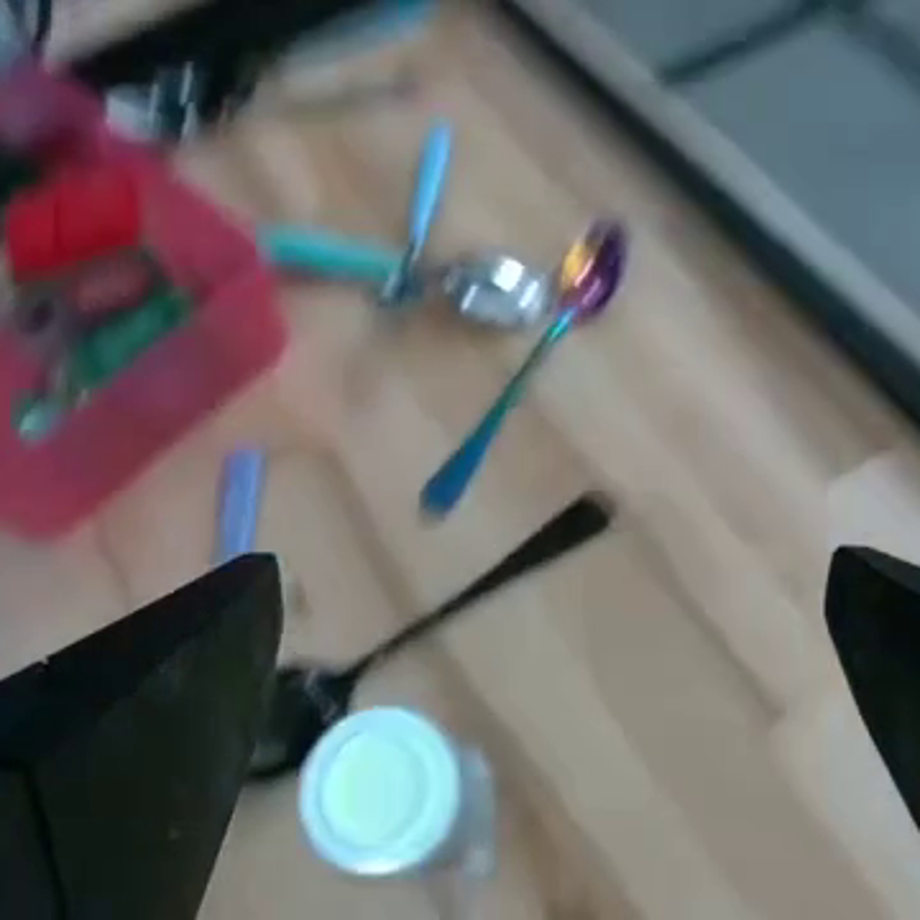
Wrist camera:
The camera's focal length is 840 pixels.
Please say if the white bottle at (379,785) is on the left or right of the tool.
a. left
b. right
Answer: a. left
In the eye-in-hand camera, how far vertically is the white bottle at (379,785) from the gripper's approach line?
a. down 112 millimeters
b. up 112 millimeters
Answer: a. down 112 millimeters
